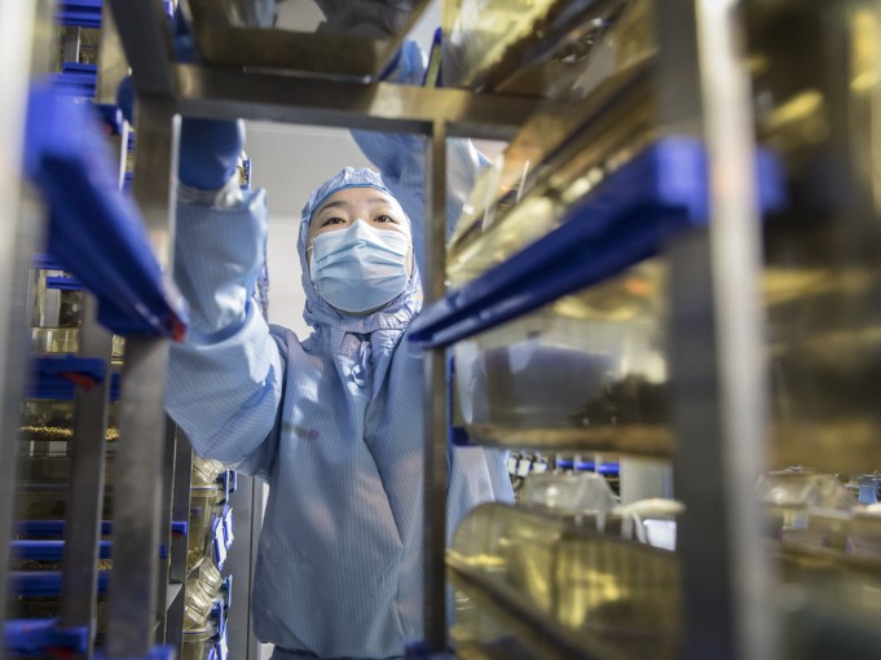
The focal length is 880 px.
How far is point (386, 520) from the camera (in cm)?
115.9
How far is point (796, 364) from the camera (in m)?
0.545
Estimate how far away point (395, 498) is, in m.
1.186
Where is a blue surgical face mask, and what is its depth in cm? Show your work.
Position in the image: (358, 267)
Edges: (309, 273), (405, 260)
Apparent size = √((405 - 309)² + (273 - 260)²) = 97 px
Physical size ≈ 14.4 cm
Distance = focal length · physical size / apparent size = 880 · 14.4 / 97 = 130.6 cm
